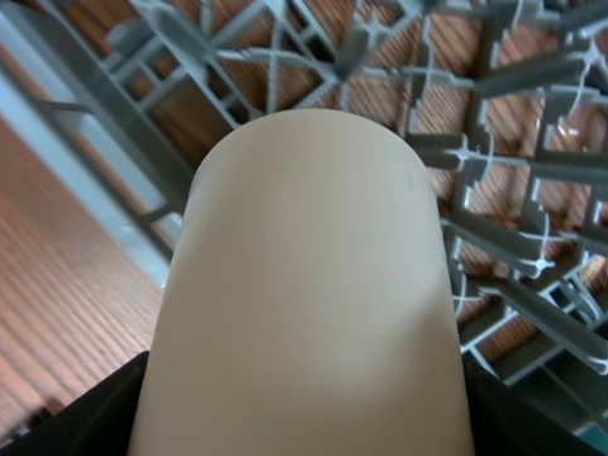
Camera-wise, the point at (x=71, y=253) or the point at (x=427, y=255), which is closer? Answer: the point at (x=427, y=255)
closer one? the point at (x=580, y=331) / the point at (x=416, y=314) Answer: the point at (x=416, y=314)
Quick one: the point at (x=82, y=279) nearer the lens than the point at (x=82, y=113)? True or false? Answer: false
Where along the depth axis is the point at (x=540, y=82), counting from the camera? Answer: 18.4cm
Please give distance of the point at (x=427, y=255) from the point at (x=82, y=279). Answer: 23.7cm
The point at (x=540, y=82) from the point at (x=71, y=253), distance? Answer: 27.2cm
